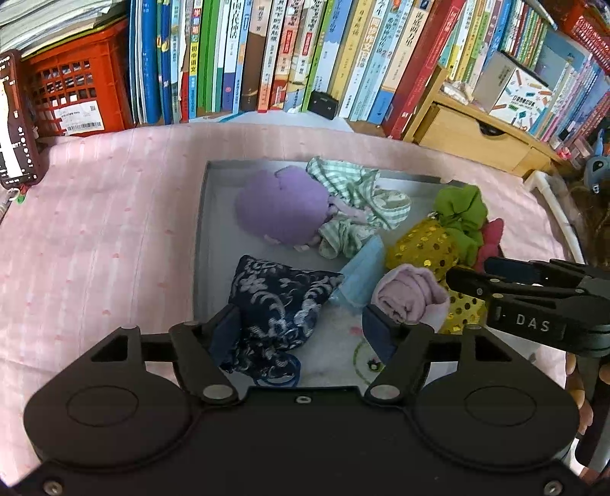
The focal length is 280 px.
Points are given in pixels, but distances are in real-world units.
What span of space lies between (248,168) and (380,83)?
234 mm

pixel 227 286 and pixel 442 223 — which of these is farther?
pixel 442 223

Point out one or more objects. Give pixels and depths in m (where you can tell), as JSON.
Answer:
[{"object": "dark blue patterned pouch", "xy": [275, 298]}, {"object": "shallow grey tray", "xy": [202, 214], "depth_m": 0.211}, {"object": "purple plush toy", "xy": [282, 210], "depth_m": 0.232}, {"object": "crumpled green checked cloth", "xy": [355, 202], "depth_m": 0.232}, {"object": "rolled pink cloth", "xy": [408, 294], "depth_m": 0.193}, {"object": "light blue mask", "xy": [362, 271], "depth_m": 0.214}]

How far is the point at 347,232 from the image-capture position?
0.224 metres

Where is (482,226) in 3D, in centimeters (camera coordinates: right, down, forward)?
(19.0, -1.5, 25.9)

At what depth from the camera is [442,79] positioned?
0.962ft

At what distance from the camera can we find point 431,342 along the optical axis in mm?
84

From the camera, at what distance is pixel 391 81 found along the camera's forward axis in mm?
334

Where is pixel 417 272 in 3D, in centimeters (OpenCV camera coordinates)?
(8.3, 2.3, 19.6)

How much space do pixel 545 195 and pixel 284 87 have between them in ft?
1.651

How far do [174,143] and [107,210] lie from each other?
10.7 cm

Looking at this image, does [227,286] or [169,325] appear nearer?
[169,325]

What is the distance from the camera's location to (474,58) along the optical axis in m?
0.312

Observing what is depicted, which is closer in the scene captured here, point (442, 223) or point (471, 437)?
point (471, 437)

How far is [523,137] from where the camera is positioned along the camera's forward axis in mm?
360

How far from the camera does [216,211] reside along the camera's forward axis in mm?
242

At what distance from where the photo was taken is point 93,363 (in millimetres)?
58

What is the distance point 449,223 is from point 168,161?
0.295 metres
